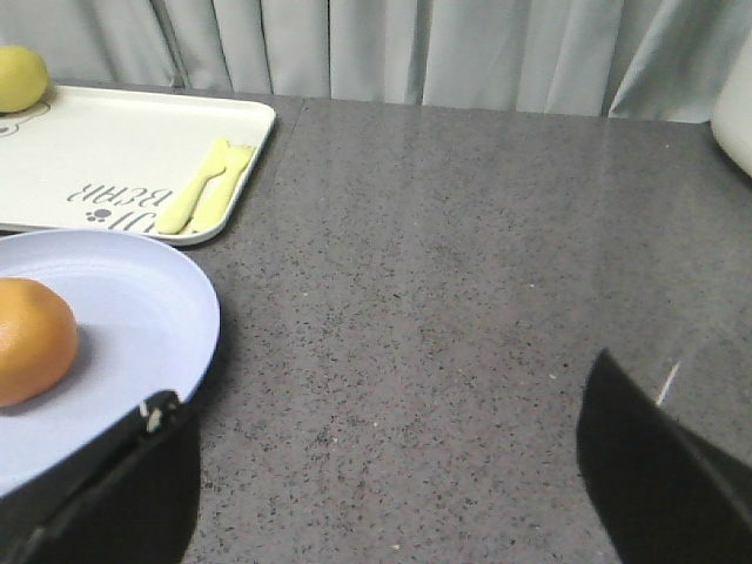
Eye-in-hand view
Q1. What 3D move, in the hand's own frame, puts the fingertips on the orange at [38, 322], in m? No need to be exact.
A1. left 0.19 m, down 0.07 m, forward 0.19 m

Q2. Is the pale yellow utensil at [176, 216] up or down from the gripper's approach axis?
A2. down

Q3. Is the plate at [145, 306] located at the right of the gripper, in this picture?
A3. no

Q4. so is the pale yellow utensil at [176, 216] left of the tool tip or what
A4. yes

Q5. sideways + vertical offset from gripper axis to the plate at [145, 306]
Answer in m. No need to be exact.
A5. left 0.16 m, down 0.09 m

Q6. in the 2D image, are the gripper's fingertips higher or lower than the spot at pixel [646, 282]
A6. lower

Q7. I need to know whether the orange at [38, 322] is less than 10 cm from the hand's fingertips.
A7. no

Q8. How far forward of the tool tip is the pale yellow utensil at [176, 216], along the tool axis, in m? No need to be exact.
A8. 0.37 m

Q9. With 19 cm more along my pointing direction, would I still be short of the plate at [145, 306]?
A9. yes

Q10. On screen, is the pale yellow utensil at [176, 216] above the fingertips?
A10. yes

